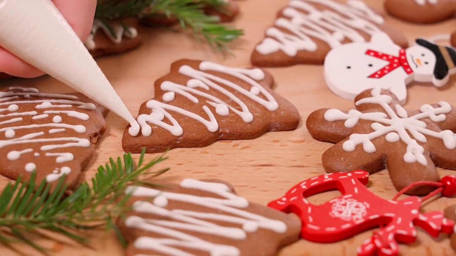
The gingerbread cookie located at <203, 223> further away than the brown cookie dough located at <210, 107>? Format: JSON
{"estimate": false}
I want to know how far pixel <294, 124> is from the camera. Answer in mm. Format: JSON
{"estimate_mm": 367}
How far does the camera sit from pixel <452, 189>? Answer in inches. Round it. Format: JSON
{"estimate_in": 13}
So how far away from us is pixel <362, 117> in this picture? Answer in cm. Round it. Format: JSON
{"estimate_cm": 36}
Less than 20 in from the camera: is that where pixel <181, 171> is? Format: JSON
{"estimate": true}
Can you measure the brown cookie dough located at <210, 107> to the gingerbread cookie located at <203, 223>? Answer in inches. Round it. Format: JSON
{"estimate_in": 3}
